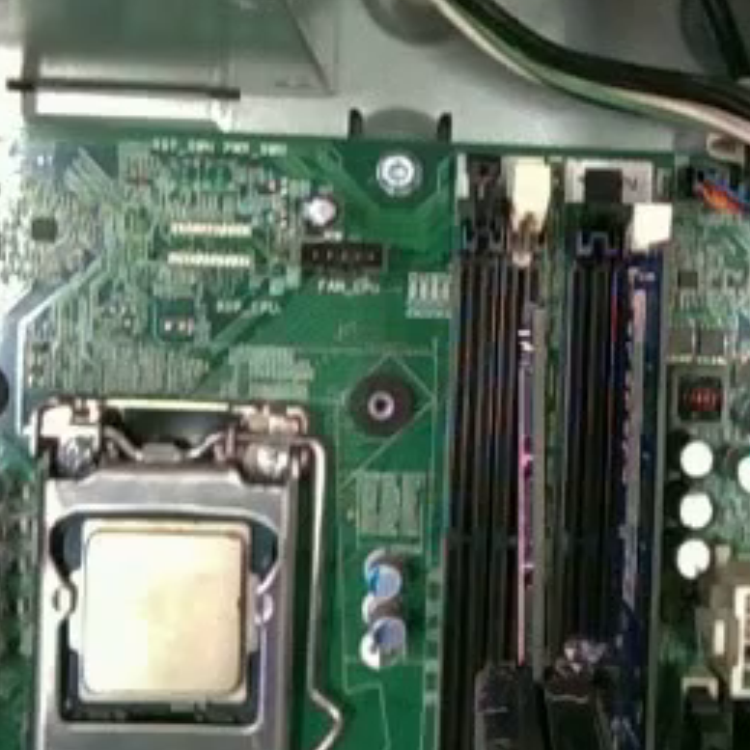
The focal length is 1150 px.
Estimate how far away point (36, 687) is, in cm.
20.5
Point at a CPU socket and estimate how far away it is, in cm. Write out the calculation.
Location: (172, 595)
Edges: (41, 581), (298, 587)
Size in the image = √((298 − 41)² + (587 − 581)²) = 257 px
Physical size ≈ 4.6 cm
Depth = focal length × physical size / size in the image = 1150 × 4.6 / 257 = 20.6 cm
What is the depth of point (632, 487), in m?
0.199
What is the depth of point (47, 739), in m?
0.205
